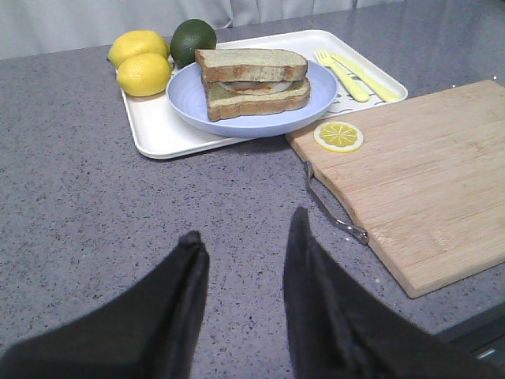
<question>In camera-relative terms, what left/right, up/down and forward/back movement carries the blue plate at (185, 88) to the position of the bread at (223, 65)? I need it in inches. Use signs: + is right and down and forward.</question>
<answer>+2.3, -0.5, -3.0</answer>
<question>With the wrist camera held in place, toward which side should the white tray at (162, 136) be moved to centre it horizontally in the image?</question>
<answer>right</answer>
<question>If the robot picked up the white tray at (162, 136), would it need to carry it left or right to reach the sandwich at (248, 82)?</question>
<answer>right</answer>
<question>Is the bread at (223, 65) down or up from the white tray at (162, 136) as it appears in the image?</question>
<answer>up</answer>
